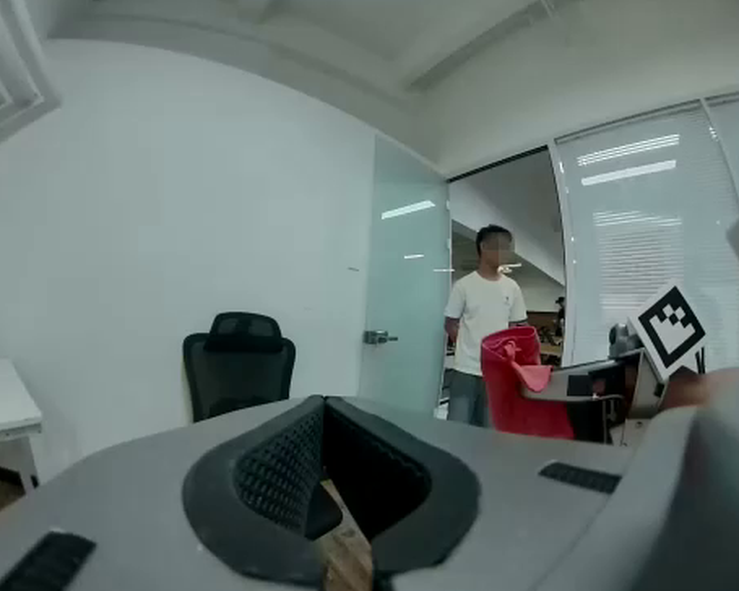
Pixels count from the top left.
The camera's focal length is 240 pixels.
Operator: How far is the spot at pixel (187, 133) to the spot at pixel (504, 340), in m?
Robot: 1.460m.
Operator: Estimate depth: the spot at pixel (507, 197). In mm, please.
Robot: 2966mm.
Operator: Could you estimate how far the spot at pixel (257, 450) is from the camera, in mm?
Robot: 64mm.
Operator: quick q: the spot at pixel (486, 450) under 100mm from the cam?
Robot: Yes.
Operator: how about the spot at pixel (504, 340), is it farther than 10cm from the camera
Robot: Yes.
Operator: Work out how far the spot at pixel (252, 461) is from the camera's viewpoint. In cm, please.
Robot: 6.2cm.
